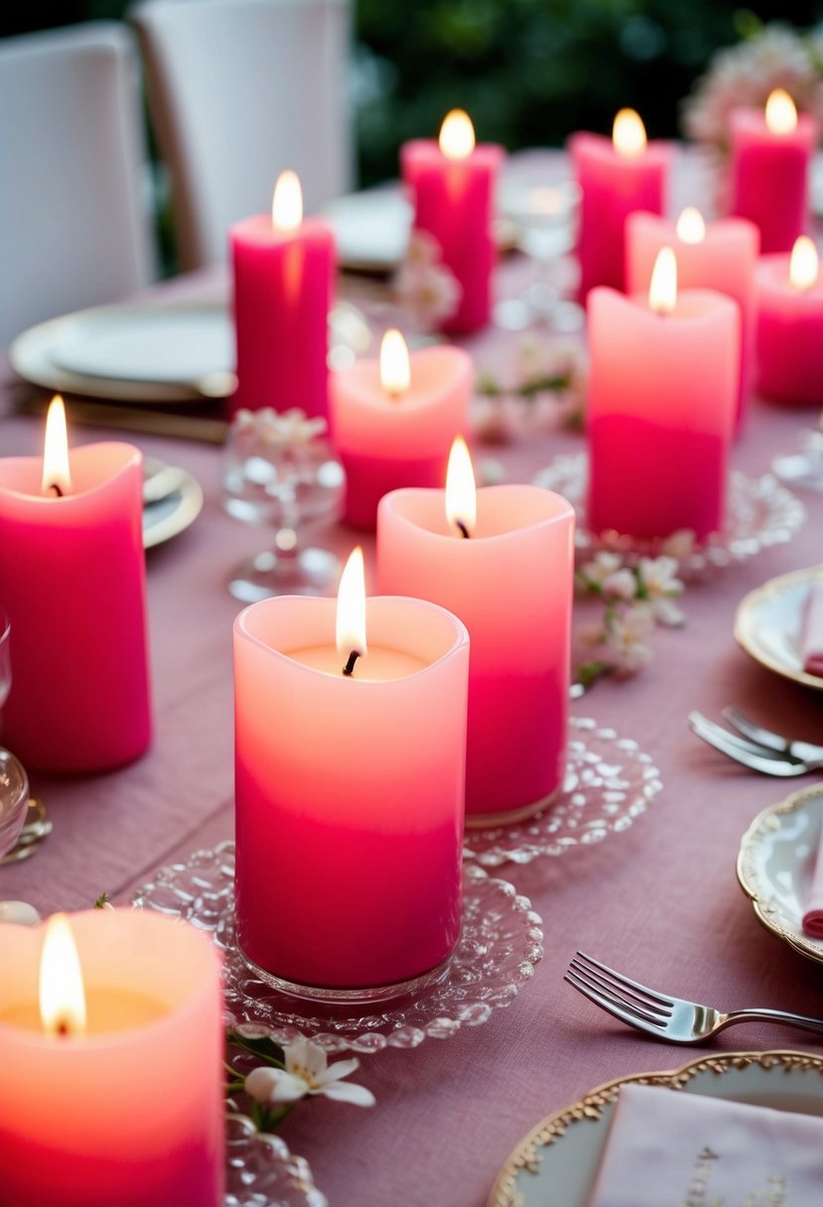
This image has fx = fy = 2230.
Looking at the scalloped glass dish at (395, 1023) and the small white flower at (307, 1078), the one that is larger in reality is the scalloped glass dish.
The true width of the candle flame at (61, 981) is 0.4 inches.
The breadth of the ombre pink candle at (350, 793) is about 2.8 inches.
